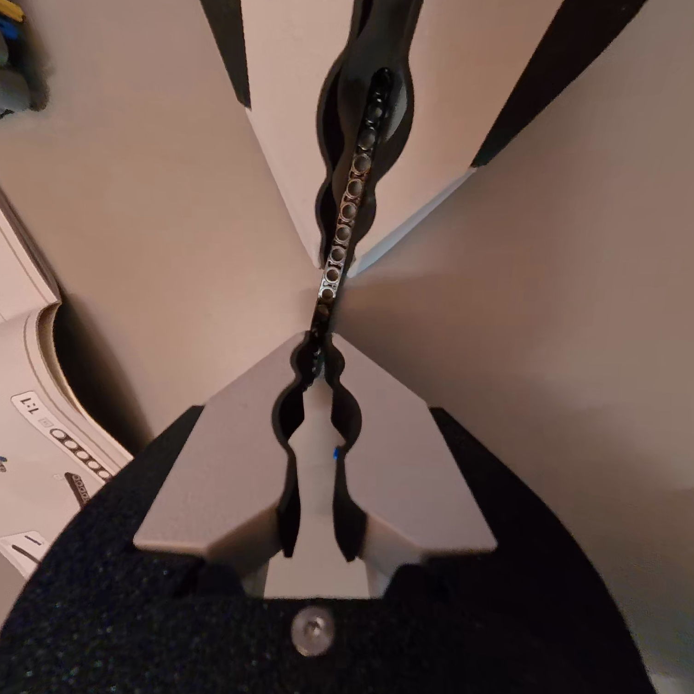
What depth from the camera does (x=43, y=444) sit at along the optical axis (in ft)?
0.530

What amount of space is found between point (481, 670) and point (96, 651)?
0.162 ft

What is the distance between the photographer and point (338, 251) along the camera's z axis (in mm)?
154

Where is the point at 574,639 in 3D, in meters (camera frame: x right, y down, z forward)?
(0.032, 0.042, 0.052)

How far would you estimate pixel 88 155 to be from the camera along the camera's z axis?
15.3 centimetres

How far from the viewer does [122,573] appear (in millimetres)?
54

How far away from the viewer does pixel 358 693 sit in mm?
41

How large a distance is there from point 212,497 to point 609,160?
0.174 metres

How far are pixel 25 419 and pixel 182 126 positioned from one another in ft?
0.472

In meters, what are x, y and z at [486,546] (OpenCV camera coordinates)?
(0.024, 0.036, 0.064)

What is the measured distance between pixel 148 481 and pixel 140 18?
6.58 inches

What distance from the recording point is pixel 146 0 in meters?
0.140

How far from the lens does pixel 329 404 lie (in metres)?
0.178

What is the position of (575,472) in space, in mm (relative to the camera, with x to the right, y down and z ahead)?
(108, 62, 182)

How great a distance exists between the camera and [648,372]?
169 mm

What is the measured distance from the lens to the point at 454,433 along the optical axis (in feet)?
0.295
